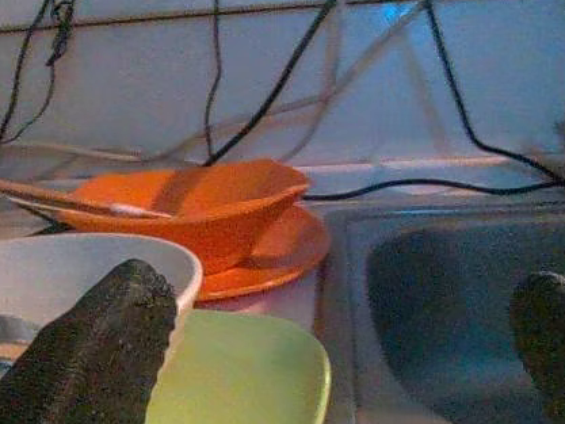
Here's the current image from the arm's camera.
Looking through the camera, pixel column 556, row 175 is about 54.0 cm away.
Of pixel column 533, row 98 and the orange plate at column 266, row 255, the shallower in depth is the orange plate at column 266, row 255.
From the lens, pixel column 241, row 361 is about 25.0 cm away.
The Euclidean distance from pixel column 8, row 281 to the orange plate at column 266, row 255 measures 19.9 cm.
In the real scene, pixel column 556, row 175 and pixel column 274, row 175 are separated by 29.1 cm, point to point.
